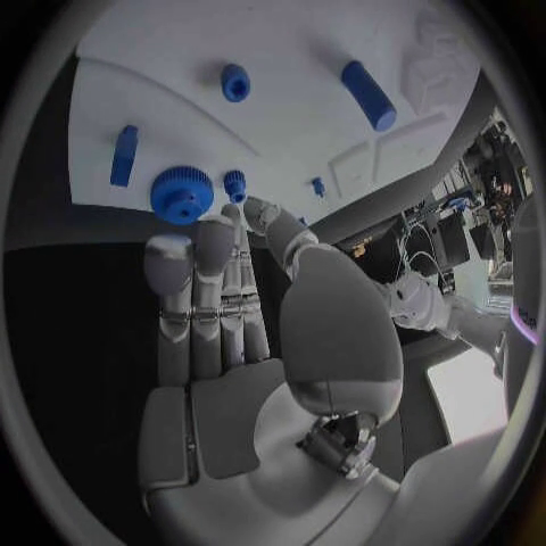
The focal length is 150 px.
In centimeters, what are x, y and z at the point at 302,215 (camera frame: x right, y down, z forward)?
(6.4, -8.7, 28.0)

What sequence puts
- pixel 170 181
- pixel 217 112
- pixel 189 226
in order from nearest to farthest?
pixel 217 112
pixel 170 181
pixel 189 226

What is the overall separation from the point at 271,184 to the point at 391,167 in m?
0.205

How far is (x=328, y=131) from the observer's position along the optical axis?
0.109 metres

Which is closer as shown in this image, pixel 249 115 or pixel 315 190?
pixel 249 115

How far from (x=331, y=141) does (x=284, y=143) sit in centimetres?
5.1

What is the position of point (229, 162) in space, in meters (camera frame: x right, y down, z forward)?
(-0.035, -0.079, 0.121)

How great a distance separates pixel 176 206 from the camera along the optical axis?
0.114m

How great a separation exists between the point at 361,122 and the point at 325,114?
0.045 meters

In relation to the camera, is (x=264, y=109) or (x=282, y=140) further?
(x=282, y=140)

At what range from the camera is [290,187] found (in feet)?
0.608

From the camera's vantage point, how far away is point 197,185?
116mm

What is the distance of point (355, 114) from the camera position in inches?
3.66

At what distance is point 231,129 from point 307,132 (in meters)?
0.065

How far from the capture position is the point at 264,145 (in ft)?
0.351

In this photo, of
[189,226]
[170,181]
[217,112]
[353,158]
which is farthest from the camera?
[189,226]

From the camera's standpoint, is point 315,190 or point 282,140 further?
point 315,190

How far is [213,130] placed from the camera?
88mm

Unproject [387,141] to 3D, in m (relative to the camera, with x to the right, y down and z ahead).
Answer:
(0.145, -0.128, 0.127)

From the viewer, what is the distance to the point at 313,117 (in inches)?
3.67

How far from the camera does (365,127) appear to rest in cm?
10.8

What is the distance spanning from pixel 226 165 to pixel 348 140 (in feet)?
0.412
